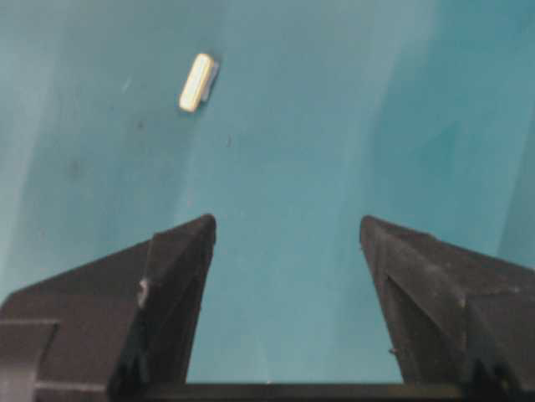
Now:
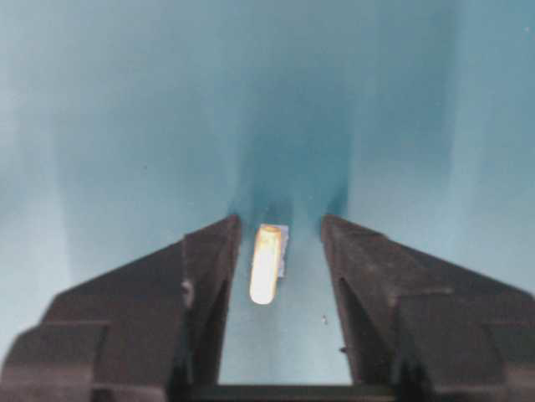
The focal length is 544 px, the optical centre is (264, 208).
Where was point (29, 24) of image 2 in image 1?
out of view
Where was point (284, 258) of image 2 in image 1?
[209, 89]
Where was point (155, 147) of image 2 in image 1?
out of view
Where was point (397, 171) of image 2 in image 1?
[296, 48]
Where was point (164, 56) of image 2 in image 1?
out of view
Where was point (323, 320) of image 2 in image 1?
[226, 143]
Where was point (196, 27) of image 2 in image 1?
out of view
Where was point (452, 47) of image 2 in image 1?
out of view
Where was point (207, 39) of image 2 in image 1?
out of view
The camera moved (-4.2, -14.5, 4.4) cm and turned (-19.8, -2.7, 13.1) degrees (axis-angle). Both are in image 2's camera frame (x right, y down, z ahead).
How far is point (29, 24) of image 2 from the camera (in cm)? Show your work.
Same point in image 1: out of view, so can't triangulate
Depth: about 14.9 cm
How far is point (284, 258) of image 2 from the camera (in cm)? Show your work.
Same point in image 1: (209, 89)
Lens distortion: small
Corrected for the turn = (209, 89) rotated by (19.8, 2.7, -13.1) degrees = (176, -115)
Shift in y = -115 - 258 = -373 px
Pixels from centre = -115 - 208 = -323 px
Depth = (focal length * move down - pixels from centre * move ahead) / shift = (544 * (-14.5) - (-323) * 4.4) / (-373) = (-7888 - (-1421.2)) / (-373) = -6466.8 / (-373) = 17.3 cm
